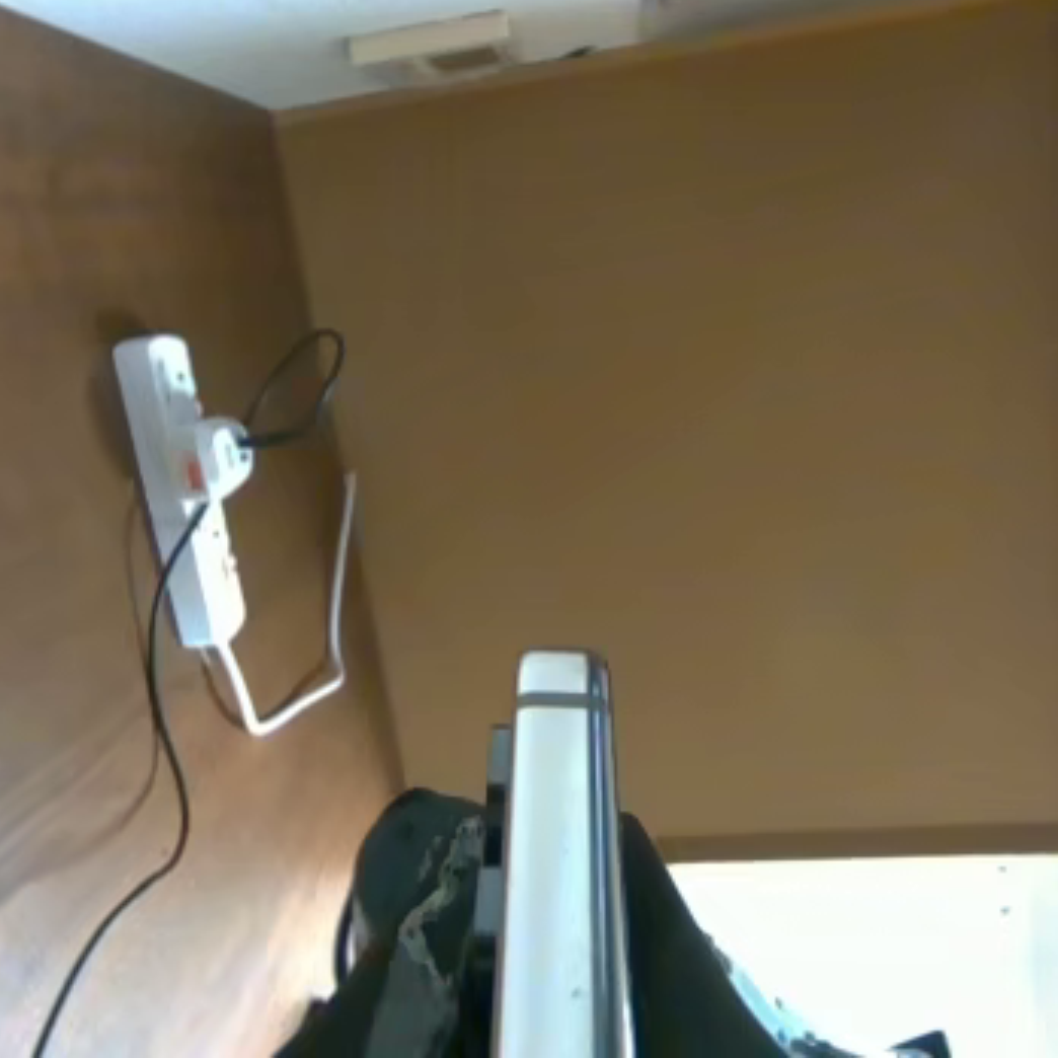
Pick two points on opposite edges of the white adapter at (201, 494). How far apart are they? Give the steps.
Real size: about 20.8 cm
Endpoints: (166, 335), (233, 637)
Size in pixels = sqrt((233 - 166)^2 + (637 - 335)^2) = 309 px
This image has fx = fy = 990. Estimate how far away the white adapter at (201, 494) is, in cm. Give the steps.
Distance = focal length * real size / size in pixels = 990 * 20.8 / 309 = 66.6 cm
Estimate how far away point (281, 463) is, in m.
0.87
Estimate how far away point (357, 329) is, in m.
1.01
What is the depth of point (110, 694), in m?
0.57
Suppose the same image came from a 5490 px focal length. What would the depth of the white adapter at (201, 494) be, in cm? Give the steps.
Distance = focal length * real size / size in pixels = 5490 * 20.8 / 309 = 369.6 cm
